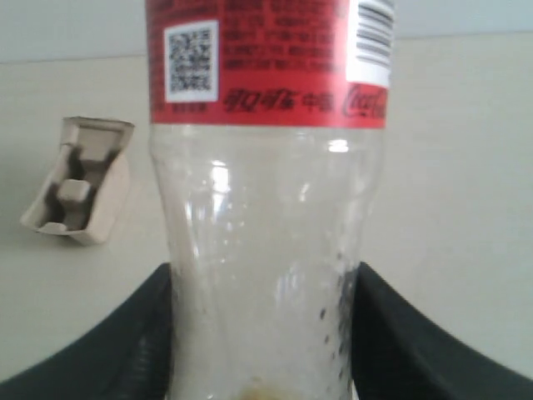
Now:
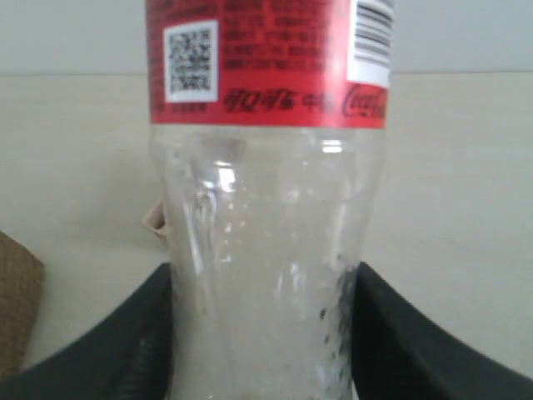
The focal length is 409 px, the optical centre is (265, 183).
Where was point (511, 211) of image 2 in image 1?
[396, 167]
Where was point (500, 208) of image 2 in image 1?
[386, 166]
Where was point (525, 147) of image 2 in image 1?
[406, 106]
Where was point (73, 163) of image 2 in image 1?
out of view
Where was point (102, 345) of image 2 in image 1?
on the gripper
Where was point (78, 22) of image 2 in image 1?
out of view
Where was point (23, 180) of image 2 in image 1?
out of view
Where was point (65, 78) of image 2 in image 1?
out of view
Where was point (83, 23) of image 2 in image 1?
out of view
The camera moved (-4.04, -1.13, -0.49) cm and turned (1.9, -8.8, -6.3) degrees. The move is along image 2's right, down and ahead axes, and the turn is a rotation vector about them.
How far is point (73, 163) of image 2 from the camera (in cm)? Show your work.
Match in image 1: out of view, so can't triangulate
Depth by eye ≈ 50.5 cm
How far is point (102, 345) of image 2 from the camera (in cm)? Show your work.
Match in image 1: it moves with the camera, so can't triangulate
Depth by eye ≈ 7.6 cm
